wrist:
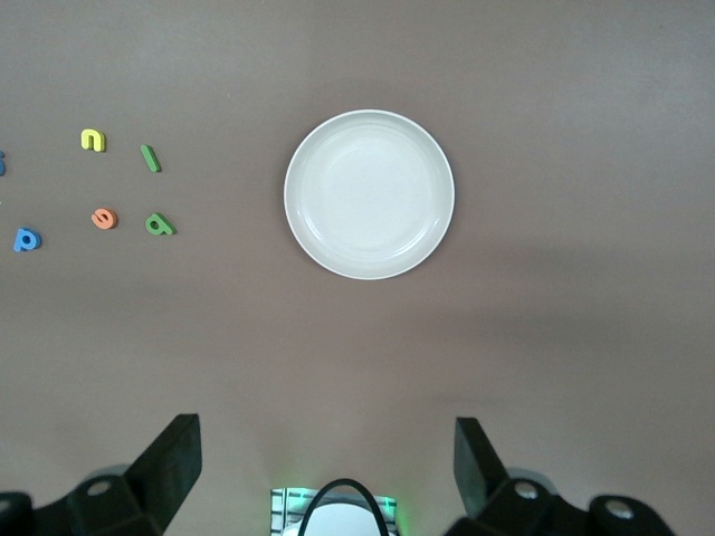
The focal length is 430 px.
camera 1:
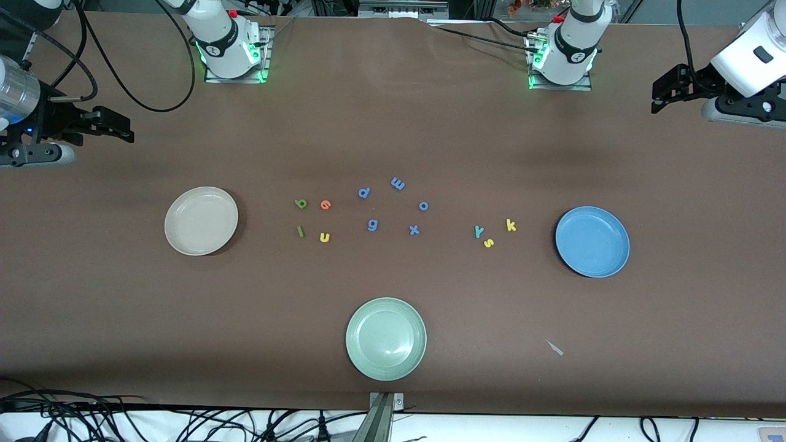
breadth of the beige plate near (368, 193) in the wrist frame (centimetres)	19.7
